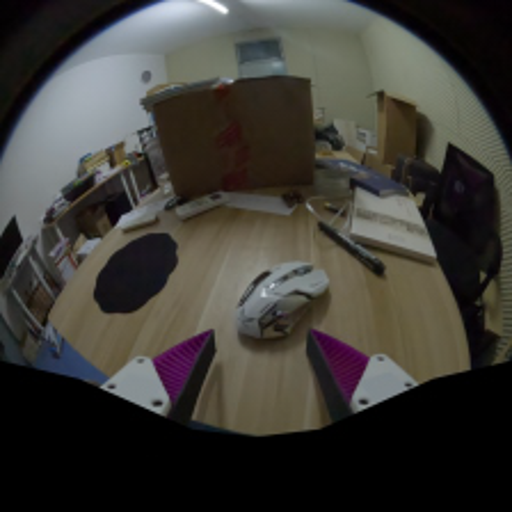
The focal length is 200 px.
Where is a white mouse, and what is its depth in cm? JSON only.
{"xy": [270, 307], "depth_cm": 19.5}
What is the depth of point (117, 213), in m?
1.848
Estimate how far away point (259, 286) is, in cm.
21.5
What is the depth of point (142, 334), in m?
0.220
